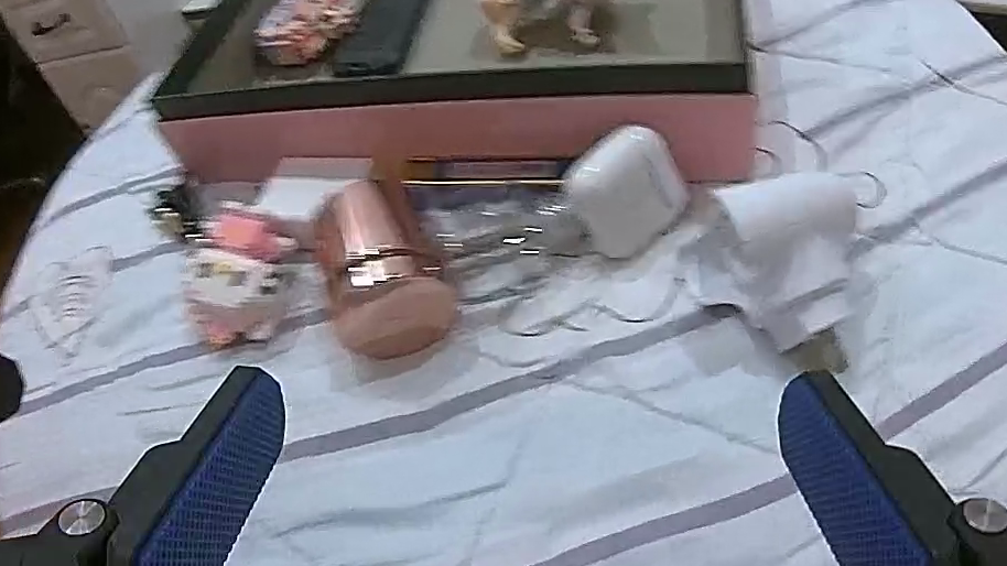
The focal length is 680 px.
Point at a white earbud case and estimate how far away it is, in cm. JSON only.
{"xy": [628, 191], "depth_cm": 24.1}
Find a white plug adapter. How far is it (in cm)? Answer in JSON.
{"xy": [793, 262], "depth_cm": 19.9}
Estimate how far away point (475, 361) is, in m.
0.24
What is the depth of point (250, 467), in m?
0.10
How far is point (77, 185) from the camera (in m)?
0.35
